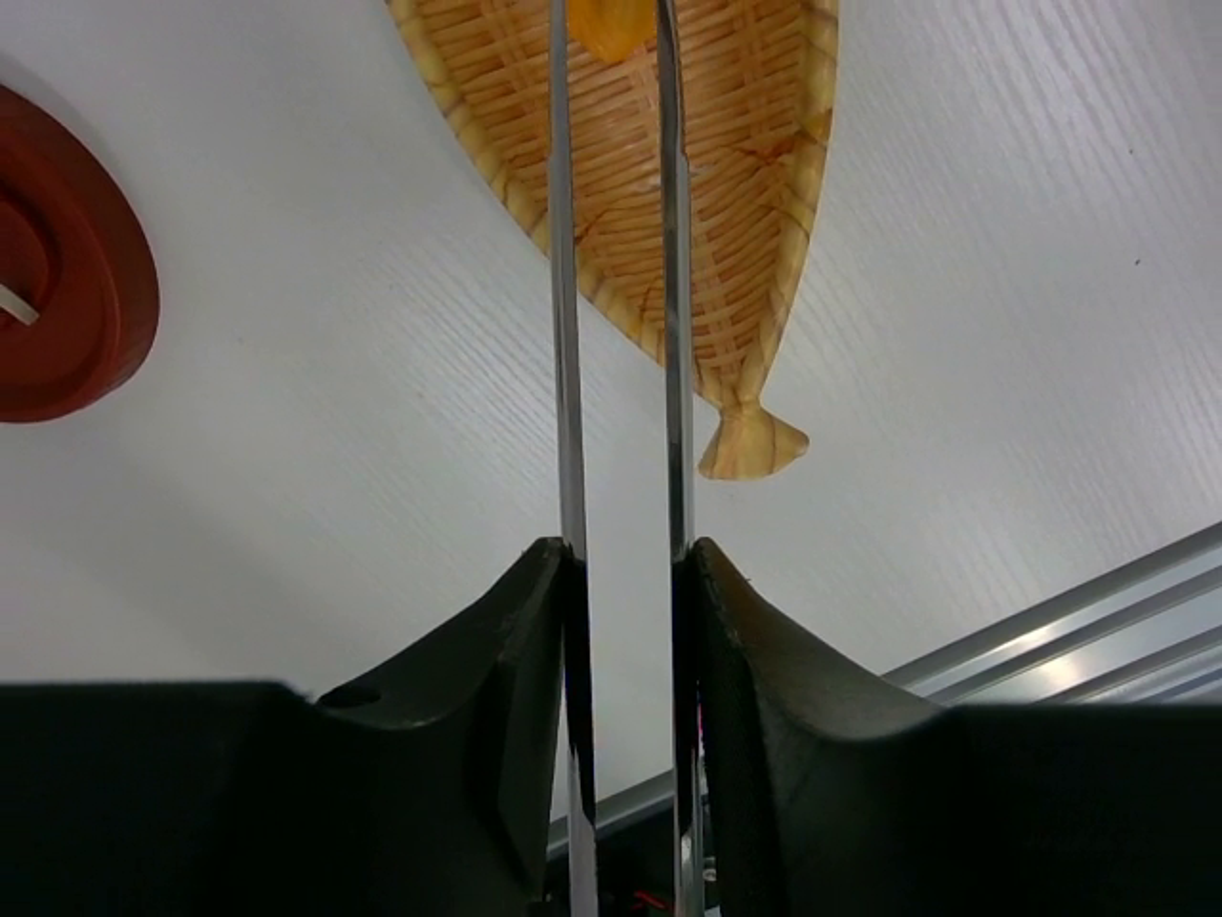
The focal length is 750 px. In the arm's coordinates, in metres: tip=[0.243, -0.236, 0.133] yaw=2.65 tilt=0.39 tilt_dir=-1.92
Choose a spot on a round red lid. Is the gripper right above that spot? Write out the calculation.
Round red lid: pixel (65, 289)
Going straight down, the gripper lands at: (651, 354)
Gap right in the picture ≈ -0.190 m
Gap up in the picture ≈ 0.026 m
Picture right, in the arm's axes = (cos(yaw), sin(yaw)) = (cos(2.65), sin(2.65)) = (-0.882, 0.472)
Picture up, in the arm's axes = (-sin(yaw), cos(yaw)) = (-0.472, -0.882)
Move = gap right · picture right + gap up · picture up = -0.190 · (-0.882, 0.472) + 0.026 · (-0.472, -0.882) = (0.155, -0.113) m
Goal = tip + move = (0.243, -0.236) + (0.155, -0.113) = (0.398, -0.349) m
Distance to move = √(0.155² + (-0.113)²) = 0.192 m
Lined up (within 0.02 m)? 0.192 ≥ 0.02, so no
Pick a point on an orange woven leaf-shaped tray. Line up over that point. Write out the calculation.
Orange woven leaf-shaped tray: pixel (734, 172)
Going straight down, the gripper lands at: (651, 354)
Gap right in the picture ≈ 0.023 m
Gap up in the picture ≈ 0.060 m
Picture right, in the arm's axes = (cos(yaw), sin(yaw)) = (cos(2.65), sin(2.65)) = (-0.882, 0.472)
Picture up, in the arm's axes = (-sin(yaw), cos(yaw)) = (-0.472, -0.882)
Move = gap right · picture right + gap up · picture up = 0.023 · (-0.882, 0.472) + 0.060 · (-0.472, -0.882) = (-0.049, -0.042) m
Goal = tip + move = (0.243, -0.236) + (-0.049, -0.042) = (0.194, -0.278) m
Distance to move = √((-0.049)² + (-0.042)²) = 0.065 m
Lined up before moving (within 0.02 m)? 0.065 ≥ 0.02, so no
